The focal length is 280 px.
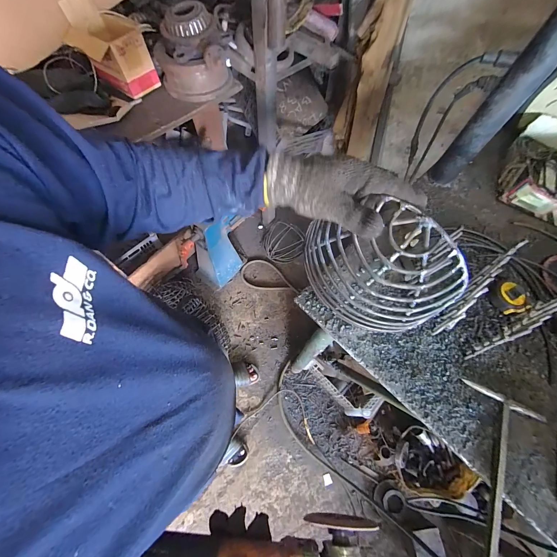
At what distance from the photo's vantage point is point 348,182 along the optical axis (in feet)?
1.024

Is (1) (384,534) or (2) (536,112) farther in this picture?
(1) (384,534)

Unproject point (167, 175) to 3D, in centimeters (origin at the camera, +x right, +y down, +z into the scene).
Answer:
(-12.5, -11.6, 31.1)

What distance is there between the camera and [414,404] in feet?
1.318

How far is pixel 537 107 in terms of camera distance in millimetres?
591

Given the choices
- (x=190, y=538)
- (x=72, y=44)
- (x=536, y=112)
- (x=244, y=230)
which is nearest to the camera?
(x=190, y=538)

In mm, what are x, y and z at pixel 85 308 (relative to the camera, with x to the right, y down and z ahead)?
(-132, 20, 188)

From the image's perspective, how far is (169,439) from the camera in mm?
249

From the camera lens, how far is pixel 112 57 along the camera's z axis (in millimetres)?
791

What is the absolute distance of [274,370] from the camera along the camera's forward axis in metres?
1.262

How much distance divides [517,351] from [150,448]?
0.545m

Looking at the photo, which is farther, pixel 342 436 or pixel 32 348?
pixel 342 436

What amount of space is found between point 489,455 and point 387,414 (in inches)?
31.80

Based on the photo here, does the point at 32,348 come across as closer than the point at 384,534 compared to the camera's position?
Yes

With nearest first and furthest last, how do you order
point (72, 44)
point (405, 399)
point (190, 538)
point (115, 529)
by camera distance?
point (115, 529) → point (190, 538) → point (405, 399) → point (72, 44)

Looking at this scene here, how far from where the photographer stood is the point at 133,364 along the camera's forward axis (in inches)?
8.63

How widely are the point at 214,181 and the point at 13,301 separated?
0.228 m

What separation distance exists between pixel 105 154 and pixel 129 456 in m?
0.256

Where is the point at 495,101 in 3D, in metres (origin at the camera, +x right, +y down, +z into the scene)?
(0.338, -0.276, 0.430)

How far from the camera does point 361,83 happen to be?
0.895m

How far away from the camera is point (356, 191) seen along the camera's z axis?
0.319 metres

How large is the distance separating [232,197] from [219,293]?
3.764ft

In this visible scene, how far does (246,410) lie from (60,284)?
116.6 centimetres
